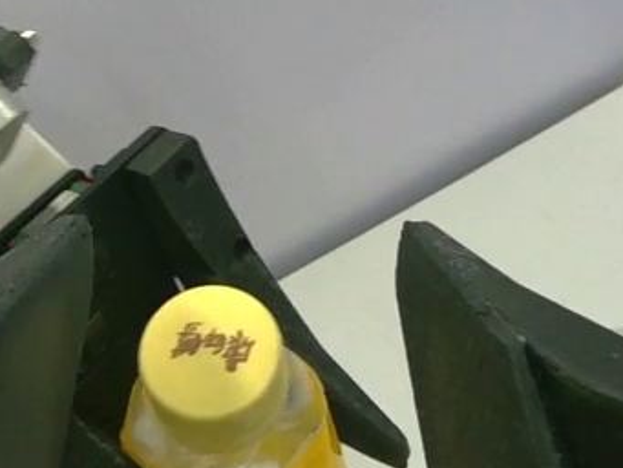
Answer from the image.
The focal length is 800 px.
Operator: Zoomed in at the top of this image and scrolling down, which of the yellow cap at (212, 342) or the bottle at (227, 437) comes into view first?
Robot: the yellow cap
Operator: If the robot collected items in top-down order as shown in the photo, which of the bottle at (227, 437) or the yellow cap at (212, 342) would be collected earlier?
Robot: the yellow cap
